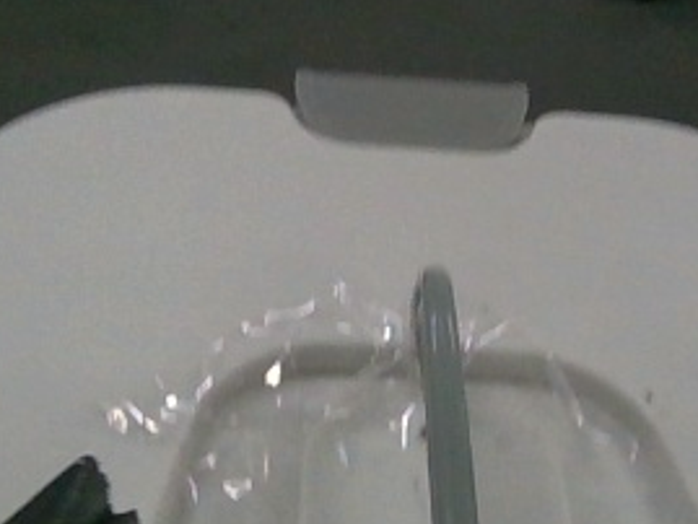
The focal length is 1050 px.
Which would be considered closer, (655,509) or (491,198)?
(655,509)

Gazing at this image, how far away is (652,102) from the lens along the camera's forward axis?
0.681m

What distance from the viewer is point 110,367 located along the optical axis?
212 millimetres

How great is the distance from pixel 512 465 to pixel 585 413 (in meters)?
0.022

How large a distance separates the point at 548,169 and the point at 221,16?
49.9cm

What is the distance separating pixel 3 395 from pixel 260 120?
111 millimetres

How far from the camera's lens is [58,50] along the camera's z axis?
675mm

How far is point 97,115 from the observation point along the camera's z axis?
0.277 m

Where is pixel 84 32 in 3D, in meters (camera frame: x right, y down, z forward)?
(-0.174, -0.151, 0.697)

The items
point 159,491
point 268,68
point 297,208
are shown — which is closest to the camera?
point 159,491

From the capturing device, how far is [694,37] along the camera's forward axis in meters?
0.760

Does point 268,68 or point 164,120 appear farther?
point 268,68

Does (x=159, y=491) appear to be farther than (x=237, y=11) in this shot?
No

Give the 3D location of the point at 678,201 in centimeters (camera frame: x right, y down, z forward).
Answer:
(8.6, -1.6, 27.0)

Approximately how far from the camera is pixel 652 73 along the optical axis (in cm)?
71.1

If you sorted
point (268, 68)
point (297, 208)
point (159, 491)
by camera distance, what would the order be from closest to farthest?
point (159, 491), point (297, 208), point (268, 68)

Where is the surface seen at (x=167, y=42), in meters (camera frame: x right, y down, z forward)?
(-0.119, -0.144, 0.694)

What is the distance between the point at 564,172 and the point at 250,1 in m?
0.521

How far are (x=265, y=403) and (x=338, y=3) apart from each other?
1.955 ft

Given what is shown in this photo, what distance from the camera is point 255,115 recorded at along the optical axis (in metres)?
0.285

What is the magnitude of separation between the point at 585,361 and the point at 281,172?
0.092 metres

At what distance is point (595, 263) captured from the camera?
250 mm

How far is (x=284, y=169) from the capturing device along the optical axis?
26.8 centimetres
